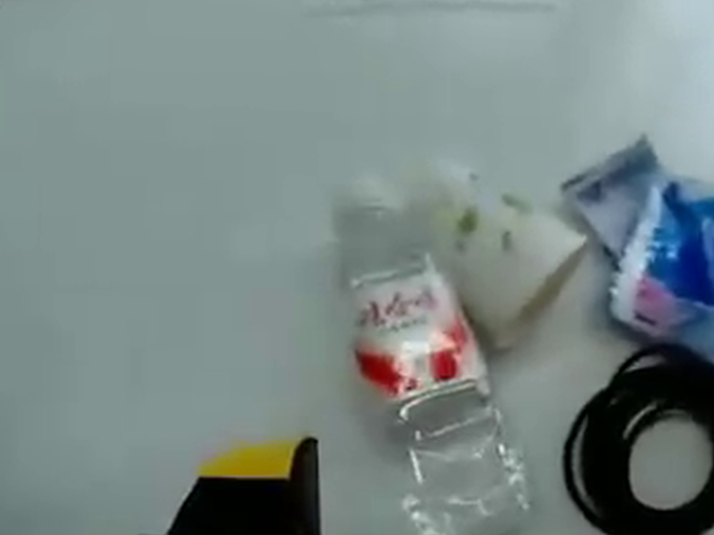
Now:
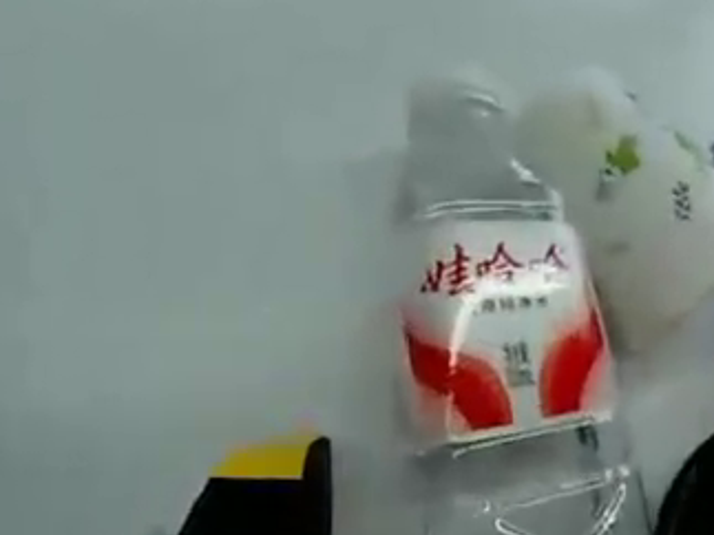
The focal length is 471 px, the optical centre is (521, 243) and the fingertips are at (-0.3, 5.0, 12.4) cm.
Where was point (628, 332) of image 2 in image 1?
[494, 335]
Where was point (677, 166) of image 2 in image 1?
[503, 220]
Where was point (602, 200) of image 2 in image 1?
[461, 252]
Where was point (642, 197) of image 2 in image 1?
[483, 246]
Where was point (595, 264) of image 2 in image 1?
[462, 294]
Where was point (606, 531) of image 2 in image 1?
[509, 469]
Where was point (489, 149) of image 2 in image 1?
[386, 234]
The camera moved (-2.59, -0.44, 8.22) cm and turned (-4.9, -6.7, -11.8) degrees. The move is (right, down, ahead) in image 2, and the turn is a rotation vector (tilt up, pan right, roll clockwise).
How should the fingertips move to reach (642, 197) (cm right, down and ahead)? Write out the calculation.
Same point in image 1: (483, 246)
Lens distortion: small
Without the rotation = (483, 246) rotated by (4.9, 6.7, 11.8) degrees = (542, 204)
Parallax in x = 542 − 642 = -100 px
Pixels from centre = 542 − 521 = 21 px
Depth = (focal length × move right − pixels from centre × move ahead) ÷ parallax = (471 × (-2.59) − 21 × 8.22) ÷ (-100) = (-1219.89 − 172.62) ÷ (-100) = -1392.51 ÷ (-100) = 13.9 cm
Right of the camera = (x − centre x) × depth ÷ focal length = (642 − 521) × 13.9 ÷ 471 = 3.6 cm
Down from the camera = (y − centre y) × depth ÷ focal length = (197 − 243) × 13.9 ÷ 471 = -1.4 cm
From the fingertips = (right, down, depth) − fingertips = (3.6, -1.4, 13.9) − (-0.3, 5.0, 12.4) = (3.9, -6.4, 1.5) cm
Would the fingertips close on that exact spot? no
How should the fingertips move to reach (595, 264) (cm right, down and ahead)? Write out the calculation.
Same point in image 1: (462, 294)
Lens distortion: small
Without the rotation = (462, 294) rotated by (4.9, 6.7, 11.8) degrees = (512, 246)
Parallax in x = 512 − 595 = -83 px
Pixels from centre = 512 − 521 = -9 px
Depth = (focal length × move right − pixels from centre × move ahead) ÷ parallax = (471 × (-2.59) − (-9) × 8.22) ÷ (-83) = (-1219.89 − (-73.98)) ÷ (-83) = -1145.91 ÷ (-83) = 13.8 cm
Right of the camera = (x − centre x) × depth ÷ focal length = (595 − 521) × 13.8 ÷ 471 = 2.2 cm
Down from the camera = (y − centre y) × depth ÷ focal length = (264 − 243) × 13.8 ÷ 471 = 0.6 cm
From the fingertips = (right, down, depth) − fingertips = (2.2, 0.6, 13.8) − (-0.3, 5.0, 12.4) = (2.5, -4.4, 1.4) cm
Would the fingertips close on that exact spot? no
